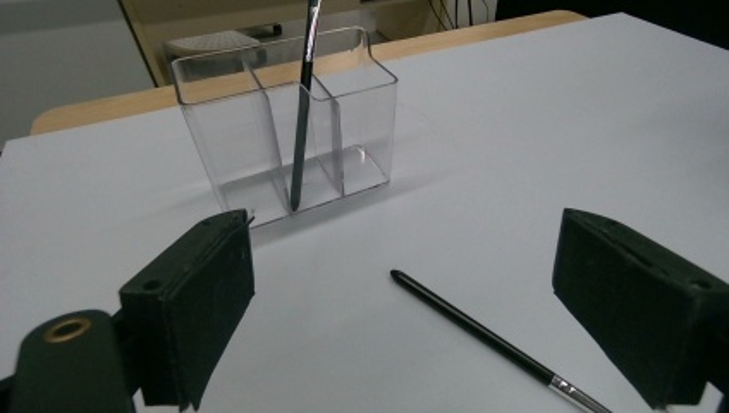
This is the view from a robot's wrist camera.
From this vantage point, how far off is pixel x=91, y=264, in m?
0.240 m

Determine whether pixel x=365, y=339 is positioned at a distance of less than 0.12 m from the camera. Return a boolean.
False

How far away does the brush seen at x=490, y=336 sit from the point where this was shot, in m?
0.200 m

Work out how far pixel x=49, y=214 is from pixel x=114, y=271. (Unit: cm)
8.8 cm

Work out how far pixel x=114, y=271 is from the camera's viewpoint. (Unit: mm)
237 mm

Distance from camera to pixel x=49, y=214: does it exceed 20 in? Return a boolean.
False

